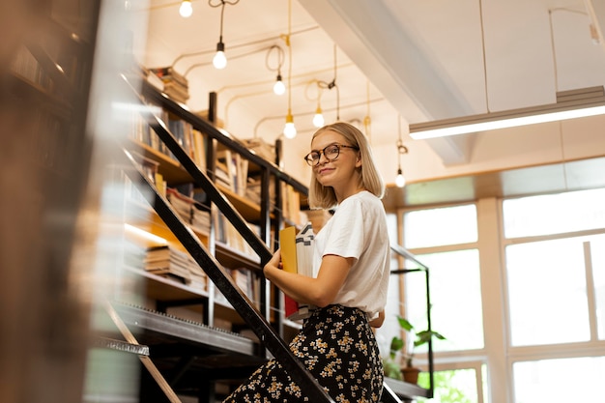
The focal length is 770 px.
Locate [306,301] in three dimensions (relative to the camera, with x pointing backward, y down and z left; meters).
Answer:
(-1.55, 0.20, -0.01)

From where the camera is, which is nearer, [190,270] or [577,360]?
[190,270]

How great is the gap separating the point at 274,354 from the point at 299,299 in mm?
120

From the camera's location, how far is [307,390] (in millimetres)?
1460

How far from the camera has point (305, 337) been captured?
1.61 m

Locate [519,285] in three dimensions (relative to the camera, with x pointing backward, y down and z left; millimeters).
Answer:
(-8344, 909, -2344)

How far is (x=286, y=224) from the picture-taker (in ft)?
19.6

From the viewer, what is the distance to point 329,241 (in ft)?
5.25

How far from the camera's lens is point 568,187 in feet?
27.4

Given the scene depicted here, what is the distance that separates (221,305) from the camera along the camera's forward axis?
5164mm

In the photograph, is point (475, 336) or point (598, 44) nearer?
point (598, 44)

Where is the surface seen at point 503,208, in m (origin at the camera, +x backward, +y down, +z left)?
(-8.62, 0.08, -2.24)

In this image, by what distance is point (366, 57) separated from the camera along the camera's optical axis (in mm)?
5633

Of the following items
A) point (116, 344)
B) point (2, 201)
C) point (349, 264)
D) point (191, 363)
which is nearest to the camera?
point (2, 201)

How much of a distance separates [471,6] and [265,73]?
209cm

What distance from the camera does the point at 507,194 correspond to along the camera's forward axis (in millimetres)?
8562

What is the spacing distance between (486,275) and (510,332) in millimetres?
649

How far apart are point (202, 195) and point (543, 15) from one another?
2.92 metres

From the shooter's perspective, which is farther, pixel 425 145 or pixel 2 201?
pixel 425 145

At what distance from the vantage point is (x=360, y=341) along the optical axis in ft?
5.16

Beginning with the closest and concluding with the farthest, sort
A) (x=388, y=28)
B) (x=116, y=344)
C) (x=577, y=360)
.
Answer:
(x=116, y=344) → (x=388, y=28) → (x=577, y=360)

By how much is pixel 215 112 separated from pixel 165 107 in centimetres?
251

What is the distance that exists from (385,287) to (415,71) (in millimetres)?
4772
